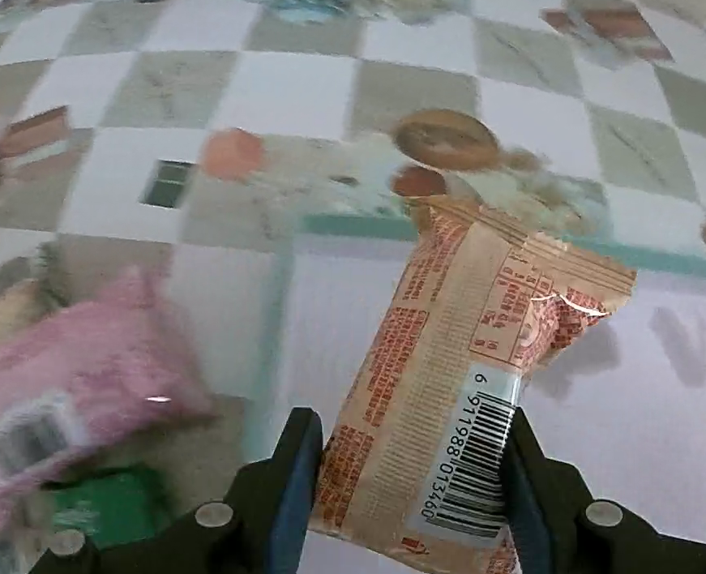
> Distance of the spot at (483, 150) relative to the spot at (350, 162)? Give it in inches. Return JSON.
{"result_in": 2.6}
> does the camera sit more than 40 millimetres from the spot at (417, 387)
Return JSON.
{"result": true}
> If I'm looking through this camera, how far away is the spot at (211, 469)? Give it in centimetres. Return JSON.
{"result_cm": 17.4}
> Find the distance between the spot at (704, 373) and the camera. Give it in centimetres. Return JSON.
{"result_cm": 19.2}
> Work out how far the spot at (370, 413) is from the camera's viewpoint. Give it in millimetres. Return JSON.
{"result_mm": 106}
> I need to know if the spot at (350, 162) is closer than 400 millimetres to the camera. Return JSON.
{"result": true}
